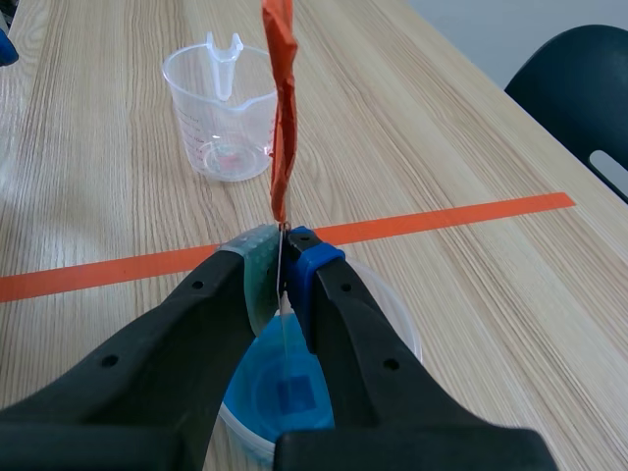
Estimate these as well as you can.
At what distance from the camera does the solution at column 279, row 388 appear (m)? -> 0.218 m
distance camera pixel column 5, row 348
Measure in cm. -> 22.5 cm
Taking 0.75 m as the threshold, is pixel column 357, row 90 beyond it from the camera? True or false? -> False
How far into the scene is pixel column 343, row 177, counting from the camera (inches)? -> 14.2 in
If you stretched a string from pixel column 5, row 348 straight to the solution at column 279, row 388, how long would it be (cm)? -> 16.5 cm
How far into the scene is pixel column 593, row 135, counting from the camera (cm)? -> 54.4 cm
